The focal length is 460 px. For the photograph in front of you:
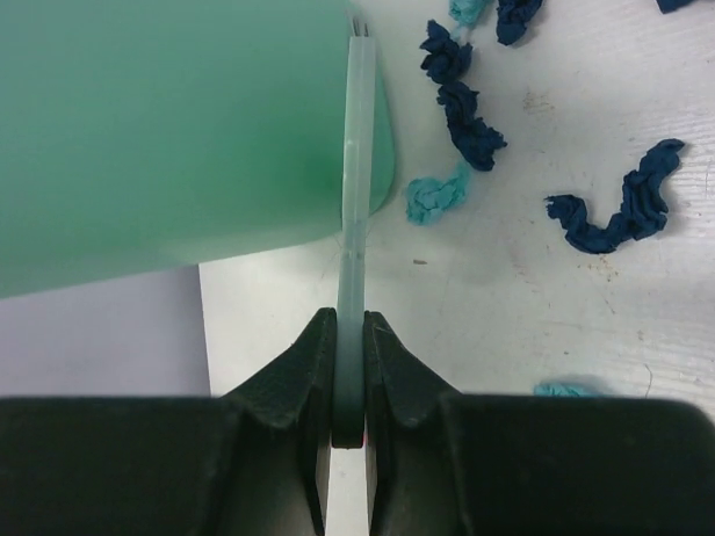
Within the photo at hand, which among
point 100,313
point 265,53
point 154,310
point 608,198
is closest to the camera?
point 608,198

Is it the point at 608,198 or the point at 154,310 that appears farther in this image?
the point at 154,310

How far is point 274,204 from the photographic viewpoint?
0.275 meters

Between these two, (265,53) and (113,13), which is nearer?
(113,13)

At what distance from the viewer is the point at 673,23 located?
0.202 metres

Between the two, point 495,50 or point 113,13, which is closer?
point 113,13

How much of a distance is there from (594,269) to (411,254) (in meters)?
0.129

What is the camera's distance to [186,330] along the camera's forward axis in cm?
66.6

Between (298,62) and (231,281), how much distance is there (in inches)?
13.28

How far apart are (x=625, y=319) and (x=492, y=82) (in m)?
0.153

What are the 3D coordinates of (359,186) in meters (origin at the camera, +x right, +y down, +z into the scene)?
(0.001, -0.027, 0.153)

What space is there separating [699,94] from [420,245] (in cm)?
17.8

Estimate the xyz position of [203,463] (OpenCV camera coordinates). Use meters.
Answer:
(-0.010, 0.013, 0.031)

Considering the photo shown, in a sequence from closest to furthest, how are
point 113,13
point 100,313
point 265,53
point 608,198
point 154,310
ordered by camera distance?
point 113,13 → point 608,198 → point 265,53 → point 100,313 → point 154,310

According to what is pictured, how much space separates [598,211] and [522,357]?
97 mm

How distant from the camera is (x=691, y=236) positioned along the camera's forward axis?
20.6cm

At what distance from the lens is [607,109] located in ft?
0.742

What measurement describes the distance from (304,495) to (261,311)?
0.459 m

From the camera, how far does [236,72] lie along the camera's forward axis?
23.9 centimetres

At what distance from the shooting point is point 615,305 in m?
0.234

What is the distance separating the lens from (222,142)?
9.23 inches

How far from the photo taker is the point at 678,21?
201mm

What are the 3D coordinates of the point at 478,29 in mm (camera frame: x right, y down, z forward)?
(74, -145, 273)
